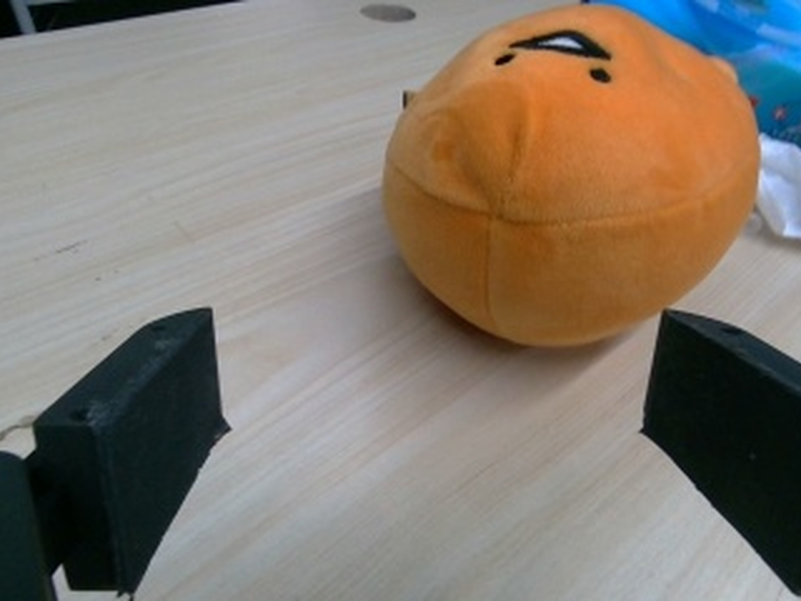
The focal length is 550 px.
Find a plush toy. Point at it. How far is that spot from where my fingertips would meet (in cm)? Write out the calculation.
Where the fingertips would meet: at (431, 336), depth ≈ 11.4 cm
Plush toy: at (571, 176), depth ≈ 14.2 cm
Ahead = object depth - fingertip depth = 14.2 - 11.4 = 2.8 cm
Right of the fingertips ≈ 3.9 cm
Down from the fingertips ≈ -4.0 cm
Straight-line distance = √(ahead² + right² + down²) = √(2.8² + 3.9² + (-4.0)²) = 6.2 cm
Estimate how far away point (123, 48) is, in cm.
38.4
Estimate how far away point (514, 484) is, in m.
0.170
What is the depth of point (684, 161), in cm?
14.6
